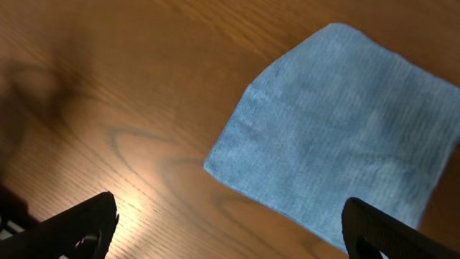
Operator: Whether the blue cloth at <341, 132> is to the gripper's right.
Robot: yes
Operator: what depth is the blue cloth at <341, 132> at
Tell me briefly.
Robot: The blue cloth at <341, 132> sits 34.6 cm from the camera.
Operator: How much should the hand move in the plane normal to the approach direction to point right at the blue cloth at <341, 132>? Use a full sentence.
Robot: It's 16.7 cm right and 7.8 cm down in the gripper's frame.
